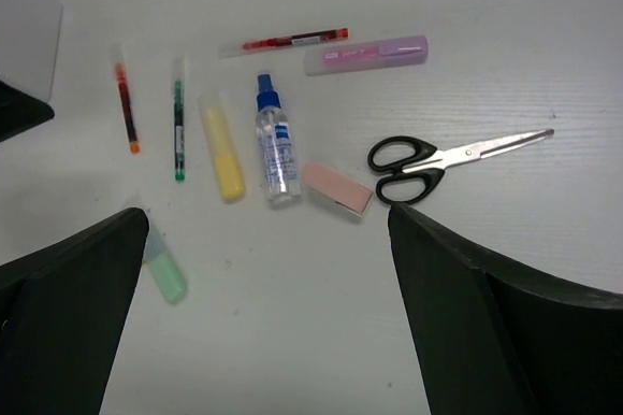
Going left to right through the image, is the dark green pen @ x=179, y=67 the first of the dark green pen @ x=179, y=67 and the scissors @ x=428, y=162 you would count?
yes
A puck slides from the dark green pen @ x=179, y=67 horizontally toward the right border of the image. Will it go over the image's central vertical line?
yes
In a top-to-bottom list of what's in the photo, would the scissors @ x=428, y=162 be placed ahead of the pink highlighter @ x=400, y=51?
no
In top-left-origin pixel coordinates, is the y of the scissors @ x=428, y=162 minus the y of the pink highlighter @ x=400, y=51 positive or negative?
positive
